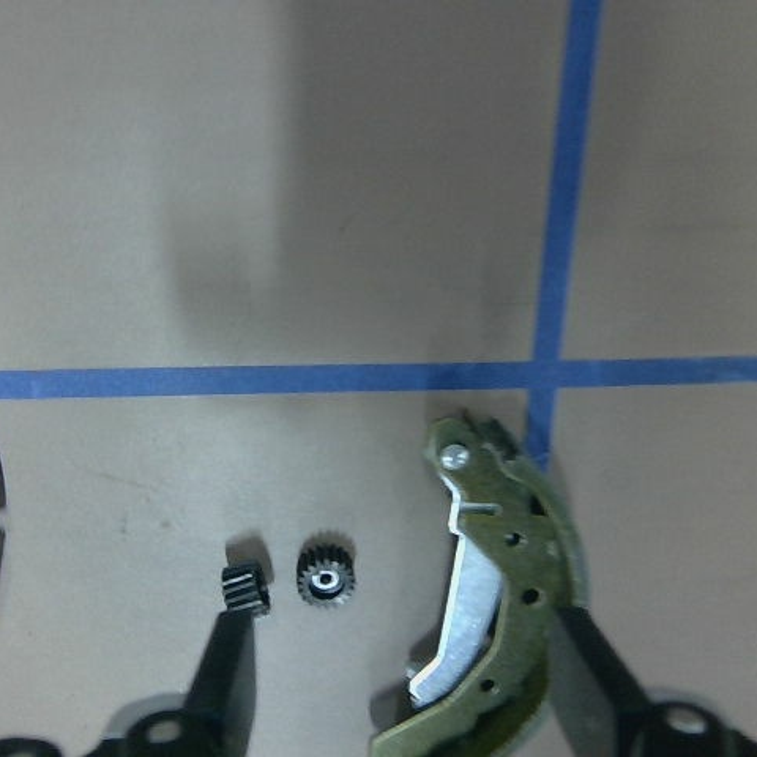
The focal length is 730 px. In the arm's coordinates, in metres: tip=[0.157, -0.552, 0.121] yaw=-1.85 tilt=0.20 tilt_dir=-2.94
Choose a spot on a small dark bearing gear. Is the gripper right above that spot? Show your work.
Small dark bearing gear: pixel (327, 582)
Spot straight below the gripper: (354, 466)
Offset right in the picture ≈ -0.012 m
Offset up in the picture ≈ -0.043 m
Picture right, in the arm's axes = (cos(yaw), sin(yaw)) = (cos(-1.85), sin(-1.85)) = (-0.276, -0.961)
Picture up, in the arm's axes = (-sin(yaw), cos(yaw)) = (0.961, -0.276)
Move = offset right · picture right + offset up · picture up = -0.012 · (-0.276, -0.961) + (-0.043) · (0.961, -0.276) = (-0.038, 0.023) m
New position = tip + move = (0.157, -0.552) + (-0.038, 0.023) = (0.119, -0.529) m
Distance to move = √((-0.038)² + 0.023²) = 0.044 m
Lined up (within 0.02 m)? 0.044 ≥ 0.02, so no
